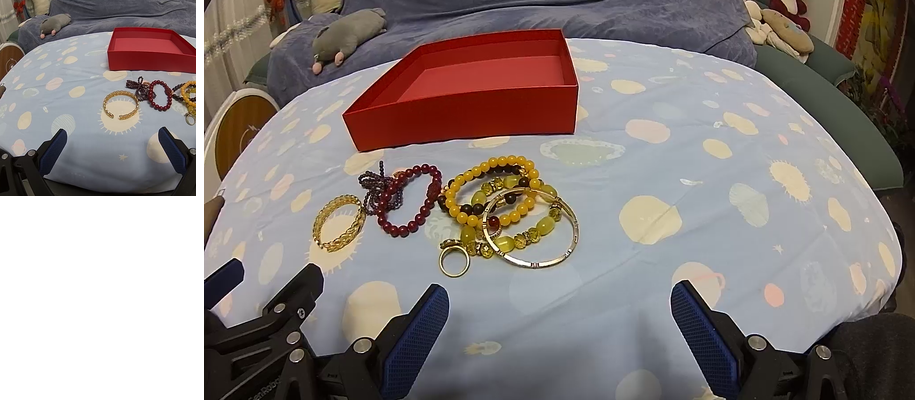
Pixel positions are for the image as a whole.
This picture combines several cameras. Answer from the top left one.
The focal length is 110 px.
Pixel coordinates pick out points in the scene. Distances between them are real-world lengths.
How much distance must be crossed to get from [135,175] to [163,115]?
0.335ft

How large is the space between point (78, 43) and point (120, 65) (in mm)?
289

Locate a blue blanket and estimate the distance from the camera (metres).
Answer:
(130, 6), 0.921 metres

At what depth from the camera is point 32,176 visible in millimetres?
45

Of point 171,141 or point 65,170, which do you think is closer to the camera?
point 171,141

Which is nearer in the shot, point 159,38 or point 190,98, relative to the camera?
point 190,98

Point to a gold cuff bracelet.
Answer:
(111, 113)

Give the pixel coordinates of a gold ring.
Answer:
(190, 121)

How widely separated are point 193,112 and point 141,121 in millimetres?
97

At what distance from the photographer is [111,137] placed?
15.1 cm

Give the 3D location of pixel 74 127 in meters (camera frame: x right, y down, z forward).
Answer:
(-0.038, 0.047, 0.173)

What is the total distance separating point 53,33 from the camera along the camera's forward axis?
89.9 centimetres

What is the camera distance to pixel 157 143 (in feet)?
0.421

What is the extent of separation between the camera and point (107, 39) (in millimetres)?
411

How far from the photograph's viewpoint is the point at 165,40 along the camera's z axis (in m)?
0.344

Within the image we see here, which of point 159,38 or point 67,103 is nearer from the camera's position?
point 67,103

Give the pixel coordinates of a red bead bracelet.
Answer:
(151,93)

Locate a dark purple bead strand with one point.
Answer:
[139, 88]

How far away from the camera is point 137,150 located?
5.14 inches

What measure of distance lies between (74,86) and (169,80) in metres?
0.207

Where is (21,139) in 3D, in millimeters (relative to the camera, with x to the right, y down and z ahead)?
(-152, 80, 170)

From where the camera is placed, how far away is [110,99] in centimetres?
19.9

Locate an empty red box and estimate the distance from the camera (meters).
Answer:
[155, 62], 0.213 meters
